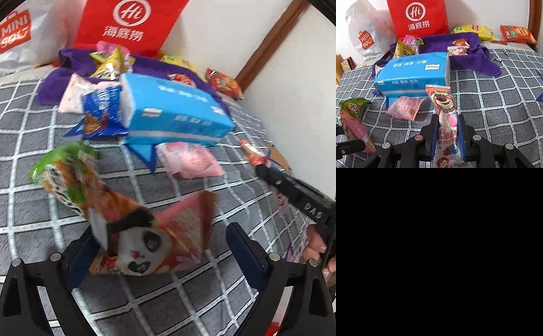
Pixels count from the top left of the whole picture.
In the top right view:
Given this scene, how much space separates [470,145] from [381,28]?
52.2 cm

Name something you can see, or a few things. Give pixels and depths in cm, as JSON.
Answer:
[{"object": "red paper bag", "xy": [417, 10], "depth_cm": 34.6}, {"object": "purple cloth", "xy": [471, 58], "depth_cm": 23.8}, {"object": "blue tissue pack", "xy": [414, 74], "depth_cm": 18.6}, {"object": "white plastic bag", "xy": [365, 32], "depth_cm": 36.7}, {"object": "tall pink bear snack packet", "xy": [445, 128], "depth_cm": 10.0}, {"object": "grey checked bedspread", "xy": [498, 102], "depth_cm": 17.4}]

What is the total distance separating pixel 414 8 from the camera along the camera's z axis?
0.342 m

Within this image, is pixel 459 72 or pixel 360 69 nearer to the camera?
pixel 459 72

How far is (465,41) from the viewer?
34.2 centimetres

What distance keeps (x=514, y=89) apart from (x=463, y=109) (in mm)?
117

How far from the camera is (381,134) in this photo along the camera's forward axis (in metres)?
0.161

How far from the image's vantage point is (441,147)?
0.089 metres

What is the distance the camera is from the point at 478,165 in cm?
4.6

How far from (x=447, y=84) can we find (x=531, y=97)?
0.175 meters

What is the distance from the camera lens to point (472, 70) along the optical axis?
252 millimetres

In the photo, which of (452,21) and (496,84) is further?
(452,21)

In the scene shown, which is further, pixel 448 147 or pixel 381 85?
pixel 381 85

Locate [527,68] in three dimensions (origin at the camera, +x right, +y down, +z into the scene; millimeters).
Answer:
(247, -50, 227)

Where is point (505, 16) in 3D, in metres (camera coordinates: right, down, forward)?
(0.324, -0.354, 0.389)

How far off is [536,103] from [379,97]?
13.92 inches

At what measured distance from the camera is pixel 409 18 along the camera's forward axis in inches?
14.76

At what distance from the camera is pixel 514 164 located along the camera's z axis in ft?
0.126
